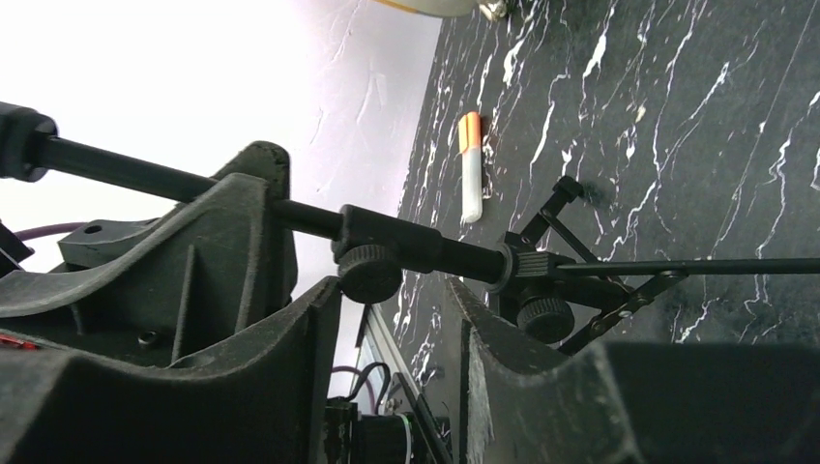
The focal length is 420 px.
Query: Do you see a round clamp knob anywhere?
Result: Yes.
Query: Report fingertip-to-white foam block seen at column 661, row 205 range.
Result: I can't see the white foam block here.
